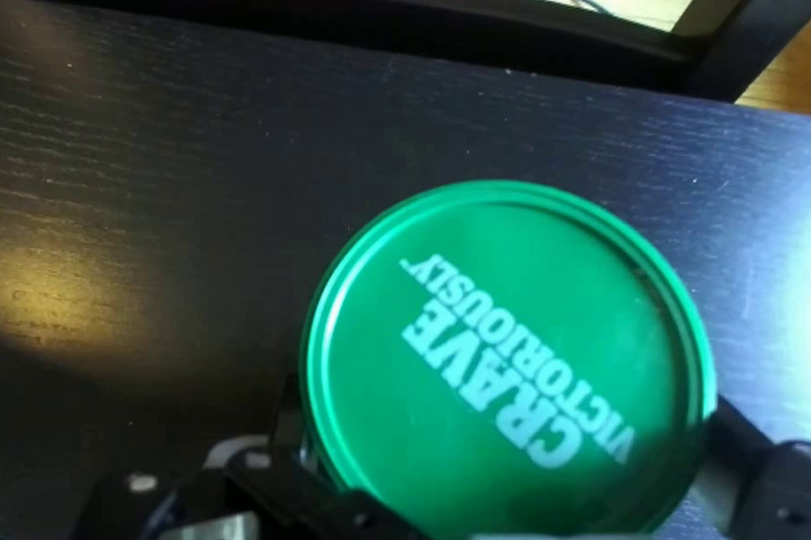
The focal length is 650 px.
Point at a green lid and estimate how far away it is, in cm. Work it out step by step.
Pixel: (507, 366)
Edges: (301, 376), (708, 344)
Apparent size = √((708 - 301)² + (376 - 344)²) = 408 px
Actual size ≈ 9.0 cm
Depth = focal length · actual size / apparent size = 650 · 9.0 / 408 = 14.3 cm
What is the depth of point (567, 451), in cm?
14.1
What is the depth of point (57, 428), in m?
0.256
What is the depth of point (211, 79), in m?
0.288
